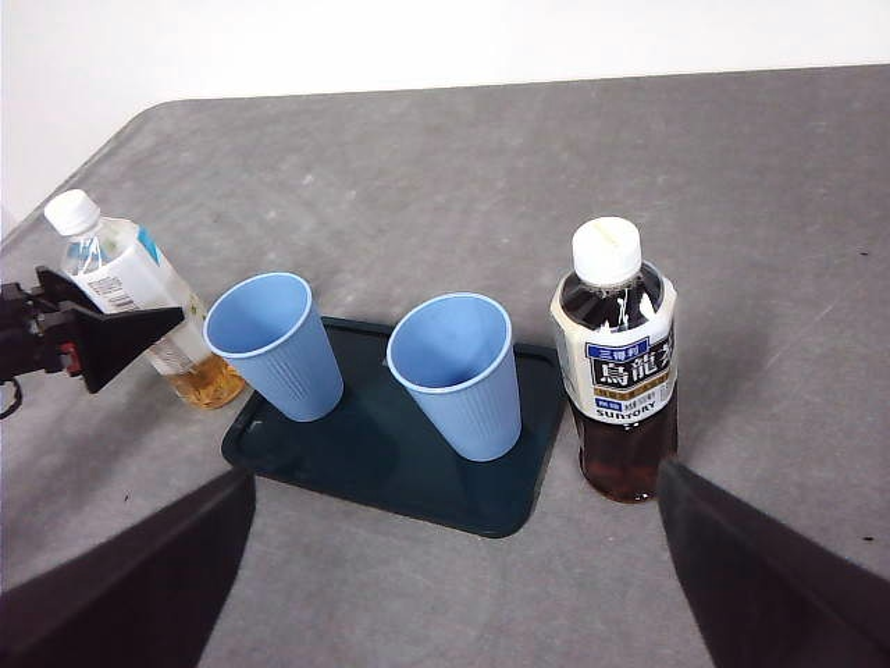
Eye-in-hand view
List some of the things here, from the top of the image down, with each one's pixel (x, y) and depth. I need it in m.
dark tea bottle: [612, 316], 0.297 m
blue plastic cup: [269, 326], 0.503 m
blue plastic cup: [452, 354], 0.456 m
black tray: [376, 448], 0.486 m

